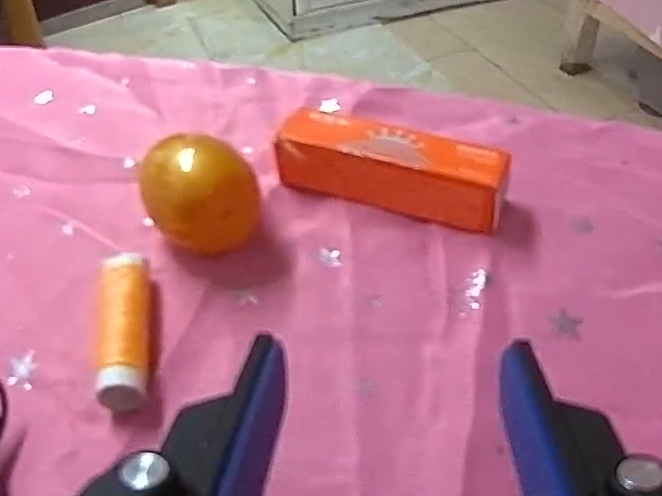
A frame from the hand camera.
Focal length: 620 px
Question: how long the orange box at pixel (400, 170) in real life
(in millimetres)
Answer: Somewhere around 91 millimetres.

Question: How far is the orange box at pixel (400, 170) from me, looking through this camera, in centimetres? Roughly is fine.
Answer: I'd say 23 centimetres.

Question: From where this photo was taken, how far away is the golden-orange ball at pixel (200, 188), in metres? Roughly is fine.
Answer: Approximately 0.20 metres.

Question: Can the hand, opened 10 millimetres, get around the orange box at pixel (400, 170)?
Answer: no

